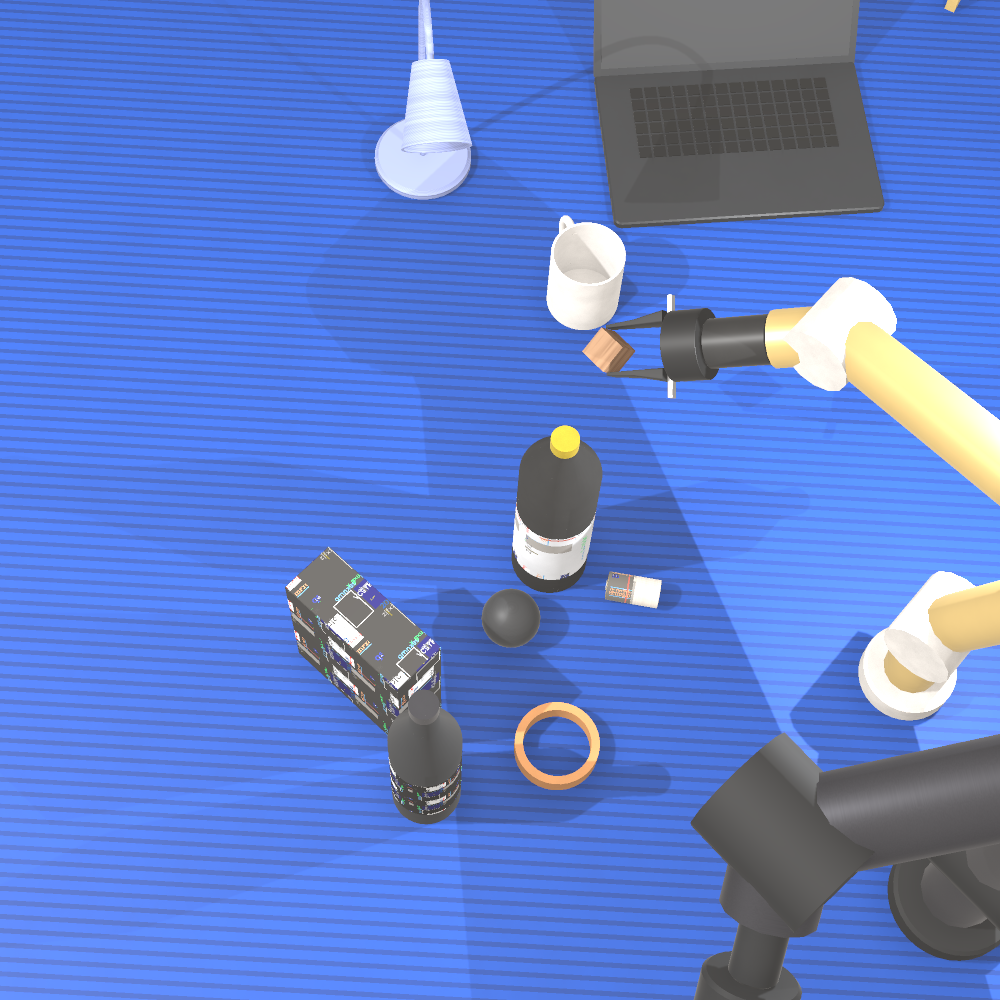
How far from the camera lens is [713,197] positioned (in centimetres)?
230.0

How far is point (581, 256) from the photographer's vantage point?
2232mm

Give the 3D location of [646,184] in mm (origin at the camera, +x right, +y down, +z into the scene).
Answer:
(189, -407, 2306)

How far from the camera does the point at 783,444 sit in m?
2.167

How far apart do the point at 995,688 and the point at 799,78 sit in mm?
865

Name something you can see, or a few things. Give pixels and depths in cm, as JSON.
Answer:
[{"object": "bottle", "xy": [555, 511], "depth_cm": 187.0}, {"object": "box", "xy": [361, 639], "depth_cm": 183.2}]

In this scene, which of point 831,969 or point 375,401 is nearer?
point 831,969

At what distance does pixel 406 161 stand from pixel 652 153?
1.050 feet

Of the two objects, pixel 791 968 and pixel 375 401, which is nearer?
pixel 791 968

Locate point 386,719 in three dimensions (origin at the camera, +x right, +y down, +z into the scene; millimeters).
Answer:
(-123, 239, 1946)

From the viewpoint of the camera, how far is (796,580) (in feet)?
6.866

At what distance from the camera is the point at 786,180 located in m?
2.315

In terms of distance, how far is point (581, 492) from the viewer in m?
1.859

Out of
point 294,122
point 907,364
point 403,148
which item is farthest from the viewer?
point 294,122

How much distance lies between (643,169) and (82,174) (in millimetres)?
723

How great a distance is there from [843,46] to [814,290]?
1.205 ft

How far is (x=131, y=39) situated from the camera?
2.394 m

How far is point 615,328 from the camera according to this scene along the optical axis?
6.464 ft
